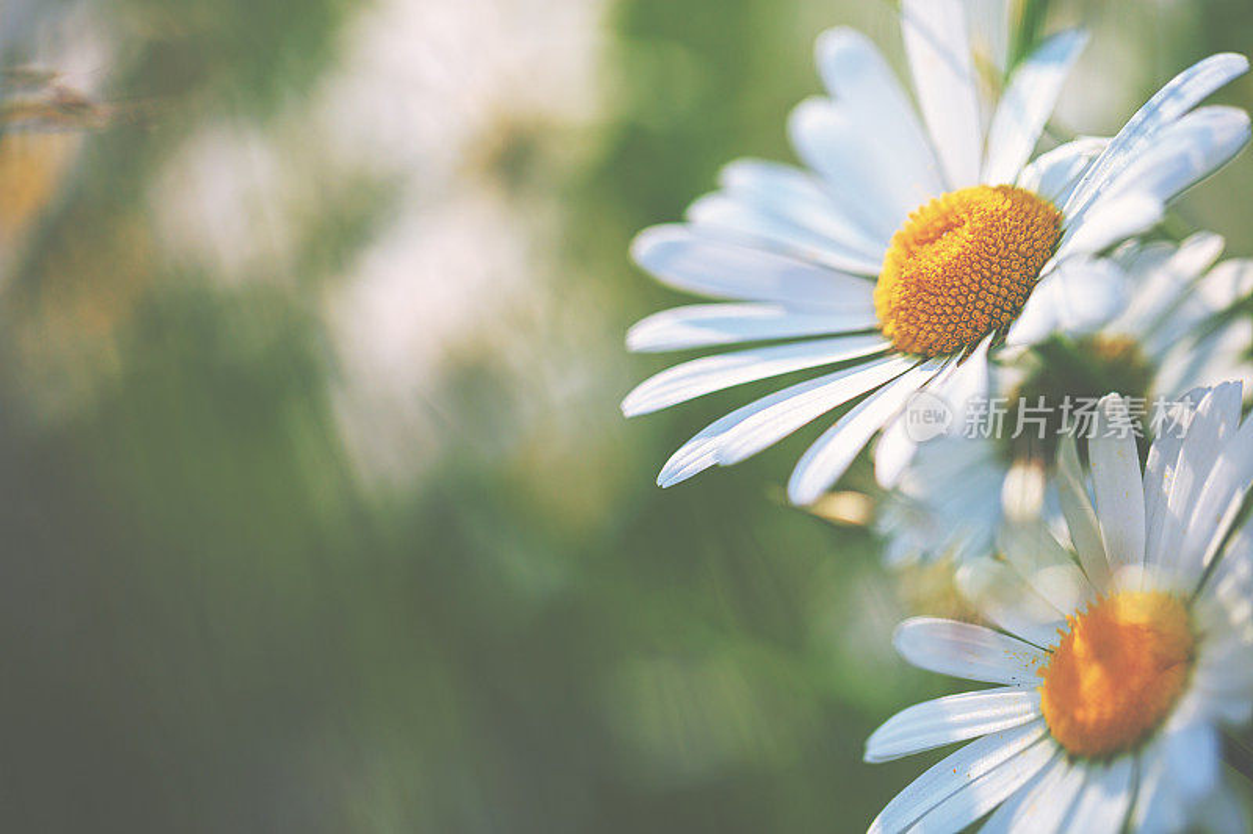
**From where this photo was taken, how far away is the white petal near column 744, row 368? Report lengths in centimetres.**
8.9

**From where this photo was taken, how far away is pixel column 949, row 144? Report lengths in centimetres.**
9.8

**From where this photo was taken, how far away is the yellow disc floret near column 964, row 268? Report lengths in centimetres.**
8.3

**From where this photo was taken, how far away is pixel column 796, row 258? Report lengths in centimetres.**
10.0

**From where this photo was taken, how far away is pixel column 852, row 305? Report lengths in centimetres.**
9.8

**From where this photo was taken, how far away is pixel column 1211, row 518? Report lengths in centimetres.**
7.0

